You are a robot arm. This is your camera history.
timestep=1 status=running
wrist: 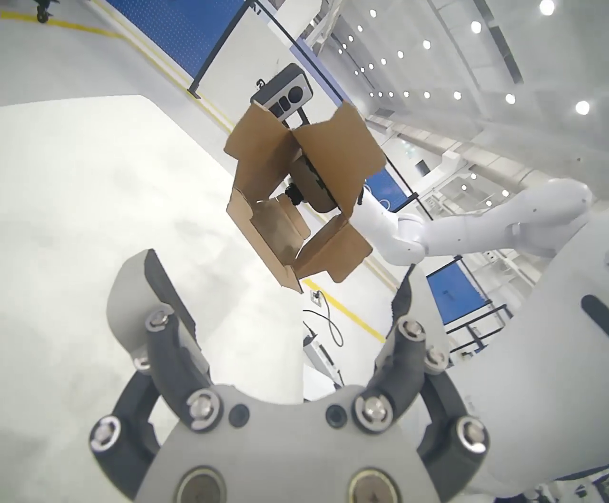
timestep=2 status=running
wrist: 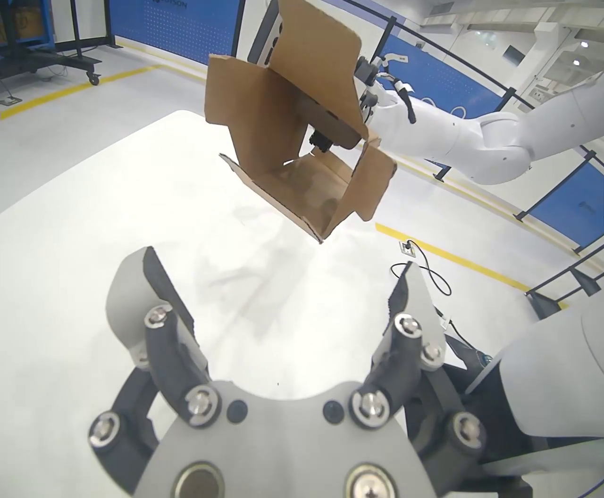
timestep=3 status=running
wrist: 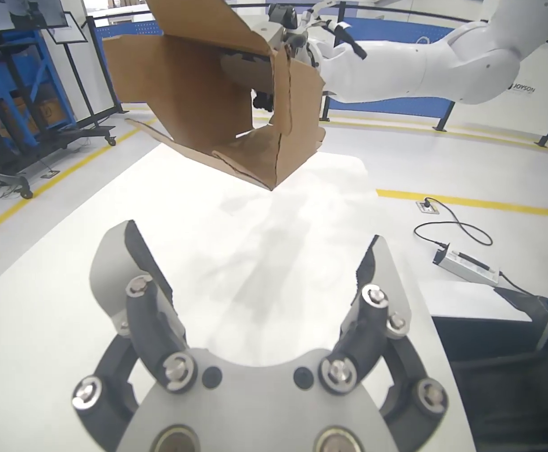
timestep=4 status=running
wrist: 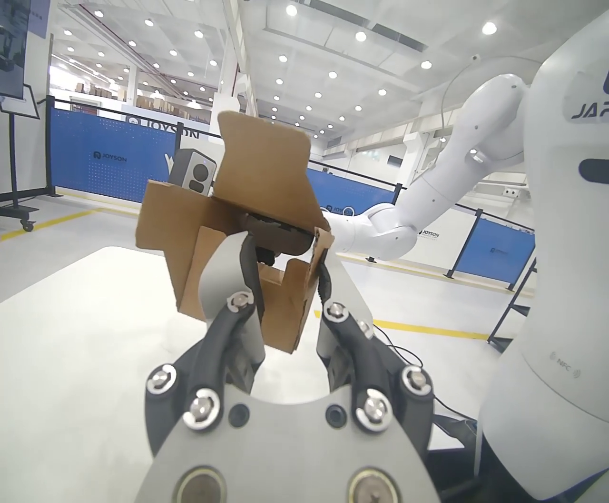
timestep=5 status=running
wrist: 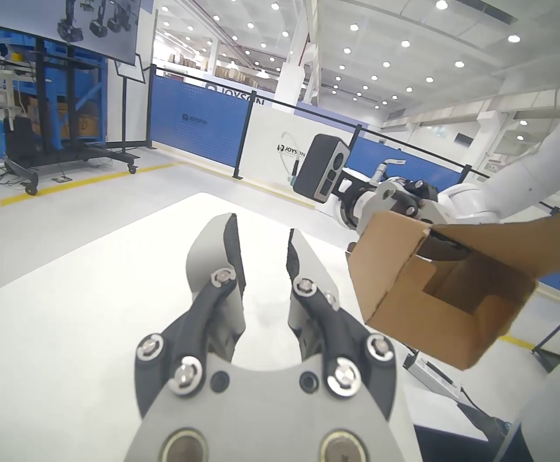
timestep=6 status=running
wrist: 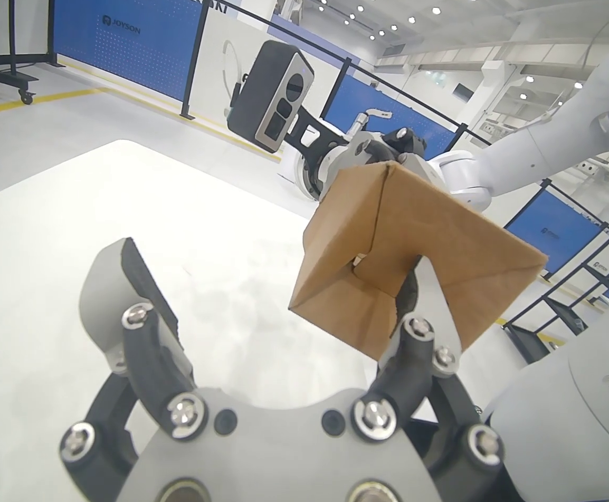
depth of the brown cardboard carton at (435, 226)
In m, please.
0.11
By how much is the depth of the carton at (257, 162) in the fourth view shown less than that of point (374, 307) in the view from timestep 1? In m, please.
2.66
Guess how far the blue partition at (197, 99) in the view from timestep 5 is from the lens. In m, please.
2.87
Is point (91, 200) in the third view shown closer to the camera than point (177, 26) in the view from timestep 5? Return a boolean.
True
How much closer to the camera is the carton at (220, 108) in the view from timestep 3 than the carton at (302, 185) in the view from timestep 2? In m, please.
0.04
